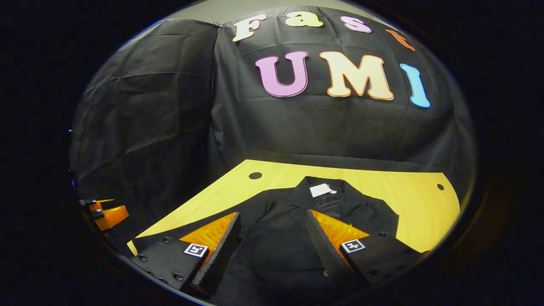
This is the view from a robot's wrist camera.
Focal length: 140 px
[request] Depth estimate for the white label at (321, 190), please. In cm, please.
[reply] Roughly 42.2 cm.
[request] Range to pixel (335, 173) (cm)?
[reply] Looks like 51.7 cm.
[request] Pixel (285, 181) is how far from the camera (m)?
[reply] 0.507 m from the camera.
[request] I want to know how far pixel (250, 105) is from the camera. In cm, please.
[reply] Roughly 77.3 cm from the viewpoint.
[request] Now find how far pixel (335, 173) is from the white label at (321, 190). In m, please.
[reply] ~0.148 m
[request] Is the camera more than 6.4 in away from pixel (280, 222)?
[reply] Yes.
